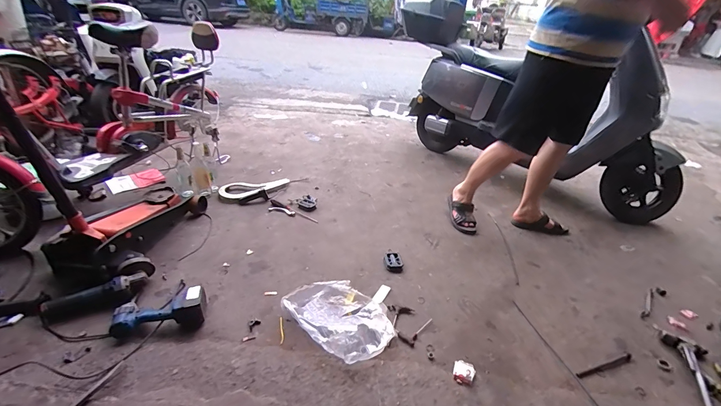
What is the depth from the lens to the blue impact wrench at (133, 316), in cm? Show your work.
Edges: (112, 316), (207, 304)
Real span parallel to the image plane ≈ 29.0 cm
Span in the image = sqrt((207 - 112)^2 + (316 - 304)^2) = 96 px
Focal length ≈ 330 px
Depth = focal length * real span / span in the image = 330 * 29.0 / 96 = 99.7 cm
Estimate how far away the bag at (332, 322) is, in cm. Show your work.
Edges: (299, 287), (382, 352)
Real span parallel to the image plane ≈ 33.0 cm
Span in the image = sqrt((382 - 299)^2 + (352 - 287)^2) = 105 px
Depth = focal length * real span / span in the image = 330 * 33.0 / 105 = 103.7 cm
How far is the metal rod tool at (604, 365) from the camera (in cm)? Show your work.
Edges: (577, 377), (631, 355)
Real span parallel to the image plane ≈ 17.5 cm
Span in the image = sqrt((631 - 577)^2 + (377 - 355)^2) = 58 px
Depth = focal length * real span / span in the image = 330 * 17.5 / 58 = 99.6 cm
